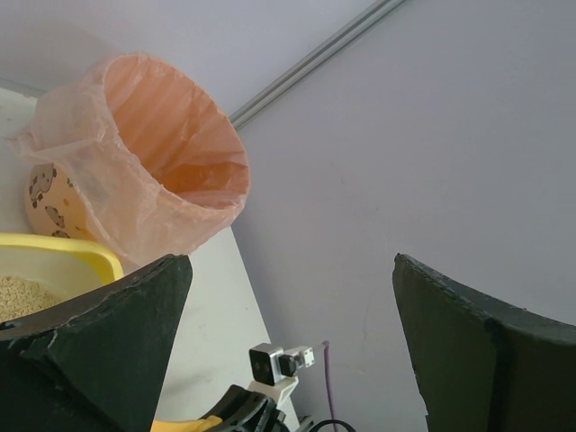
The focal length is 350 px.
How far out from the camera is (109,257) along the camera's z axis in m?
0.389

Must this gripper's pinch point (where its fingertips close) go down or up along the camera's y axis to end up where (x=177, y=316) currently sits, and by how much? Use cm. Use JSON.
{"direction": "down", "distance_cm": 2.0}

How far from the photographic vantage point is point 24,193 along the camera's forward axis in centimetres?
47.8

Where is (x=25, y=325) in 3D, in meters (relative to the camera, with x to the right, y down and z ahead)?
(-0.056, 0.023, 0.074)

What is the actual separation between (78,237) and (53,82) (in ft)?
1.088

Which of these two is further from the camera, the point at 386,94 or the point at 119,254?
the point at 386,94

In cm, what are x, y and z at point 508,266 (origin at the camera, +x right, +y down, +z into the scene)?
(37.7, 8.1, 60.0)

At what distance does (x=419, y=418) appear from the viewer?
26.25 inches

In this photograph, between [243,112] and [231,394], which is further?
[243,112]

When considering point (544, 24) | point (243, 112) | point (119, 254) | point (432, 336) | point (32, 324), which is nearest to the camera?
point (32, 324)

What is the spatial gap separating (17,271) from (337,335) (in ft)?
1.900

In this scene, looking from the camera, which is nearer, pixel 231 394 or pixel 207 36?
pixel 231 394

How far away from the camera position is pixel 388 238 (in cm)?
70.7

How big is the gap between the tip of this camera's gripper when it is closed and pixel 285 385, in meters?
0.307

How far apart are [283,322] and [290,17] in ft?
2.122

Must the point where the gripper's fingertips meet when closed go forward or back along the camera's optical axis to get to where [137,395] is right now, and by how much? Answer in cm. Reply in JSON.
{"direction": "back", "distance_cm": 4.6}

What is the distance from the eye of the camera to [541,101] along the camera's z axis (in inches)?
22.86

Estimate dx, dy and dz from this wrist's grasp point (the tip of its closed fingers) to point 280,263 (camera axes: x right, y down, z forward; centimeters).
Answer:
(-1.9, 8.5, 68.3)

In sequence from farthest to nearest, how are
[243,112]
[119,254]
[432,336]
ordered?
[243,112], [119,254], [432,336]

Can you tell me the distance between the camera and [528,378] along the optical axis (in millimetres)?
64

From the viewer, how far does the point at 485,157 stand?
0.621 metres

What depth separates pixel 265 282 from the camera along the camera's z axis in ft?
2.796

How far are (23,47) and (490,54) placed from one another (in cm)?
76.6

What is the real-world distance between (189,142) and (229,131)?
6.9cm

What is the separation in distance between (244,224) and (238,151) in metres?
0.356

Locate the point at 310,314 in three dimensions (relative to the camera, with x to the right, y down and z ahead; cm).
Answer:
(4.9, 21.3, 79.1)

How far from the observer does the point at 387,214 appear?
70.9 centimetres
